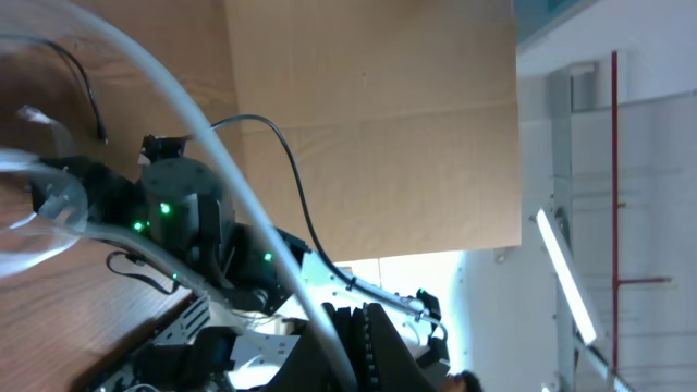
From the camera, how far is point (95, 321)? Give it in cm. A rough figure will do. 46 centimeters.
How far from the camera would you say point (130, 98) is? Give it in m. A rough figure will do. 0.56 meters.
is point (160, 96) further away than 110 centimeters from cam No.
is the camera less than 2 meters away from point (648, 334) No.
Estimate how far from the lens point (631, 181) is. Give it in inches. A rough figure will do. 103 inches.
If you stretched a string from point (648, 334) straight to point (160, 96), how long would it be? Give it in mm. 3681 millimeters.
